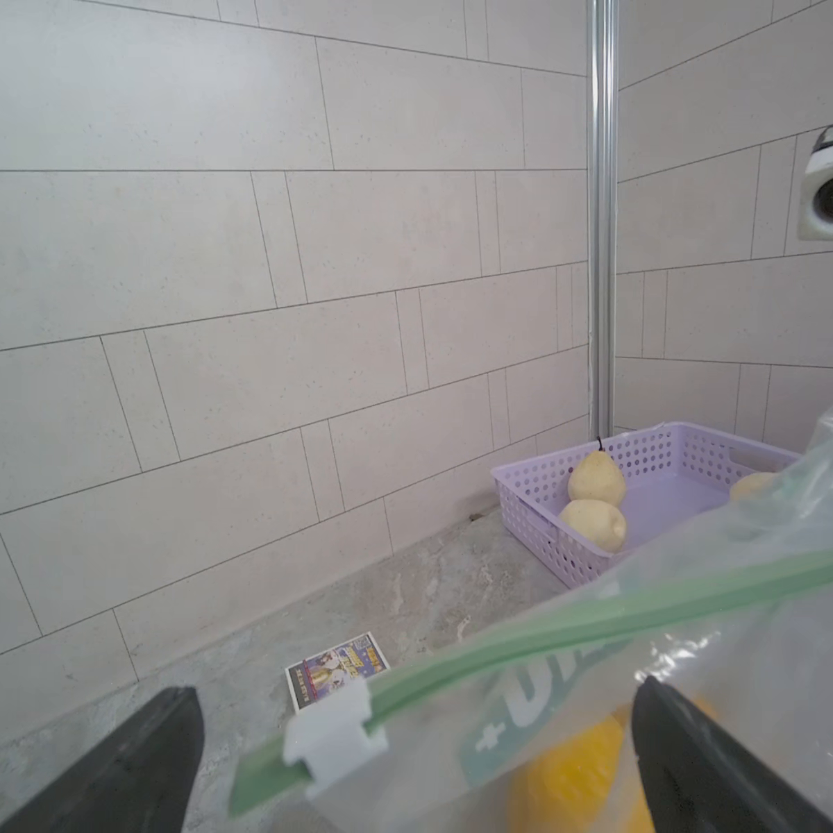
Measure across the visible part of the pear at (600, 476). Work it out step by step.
Real span ≈ 6.6 cm
Endpoints: (572, 473), (624, 480)
Span in pixels = √((624 - 572)² + (480 - 473)²) = 52 px
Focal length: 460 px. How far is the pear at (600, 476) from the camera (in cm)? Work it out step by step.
Distance = focal length · real span / span in pixels = 460 · 6.6 / 52 = 58.4 cm
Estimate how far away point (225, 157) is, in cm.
48.6
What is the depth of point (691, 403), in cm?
73.2
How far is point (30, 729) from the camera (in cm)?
44.1
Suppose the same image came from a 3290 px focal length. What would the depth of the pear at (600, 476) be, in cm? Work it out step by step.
Distance = focal length · real span / span in pixels = 3290 · 6.6 / 52 = 417.6 cm
